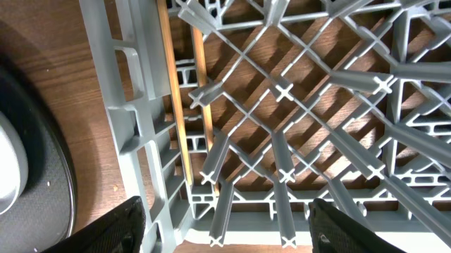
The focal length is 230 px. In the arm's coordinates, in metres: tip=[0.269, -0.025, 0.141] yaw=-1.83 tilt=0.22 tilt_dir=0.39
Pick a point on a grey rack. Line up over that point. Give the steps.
Grey rack: pixel (134, 105)
Where the gripper would land: (243, 124)
Offset right in the picture ≈ -0.071 m
Offset up in the picture ≈ 0.031 m
Picture right, in the arm's axes = (cos(yaw), sin(yaw)) = (cos(-1.83), sin(-1.83)) = (-0.256, -0.967)
Picture up, in the arm's axes = (-sin(yaw), cos(yaw)) = (0.967, -0.256)
Move = offset right × picture right + offset up × picture up = -0.071 × (-0.256, -0.967) + 0.031 × (0.967, -0.256) = (0.048, 0.061) m
Goal = tip + move = (0.269, -0.025) + (0.048, 0.061) = (0.317, 0.036) m
Length of the move = √(0.048² + 0.061²) = 0.078 m
Lined up before the move (within 0.02 m)? 0.078 ≥ 0.02, so no
